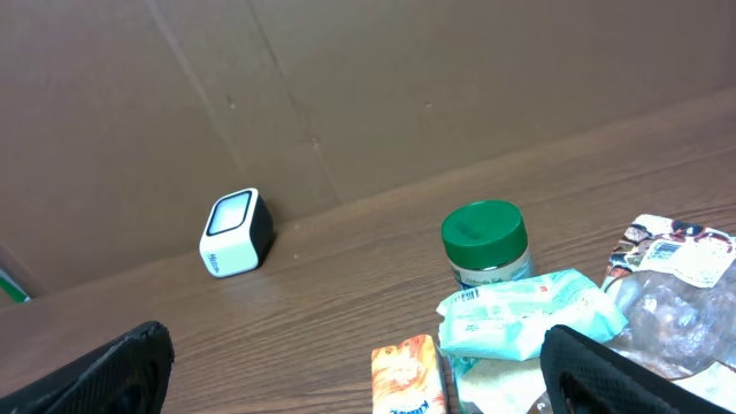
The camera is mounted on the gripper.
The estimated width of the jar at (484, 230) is 62 millimetres.
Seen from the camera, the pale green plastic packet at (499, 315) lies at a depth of 258 millimetres.
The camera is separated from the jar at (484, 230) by 291 millimetres.
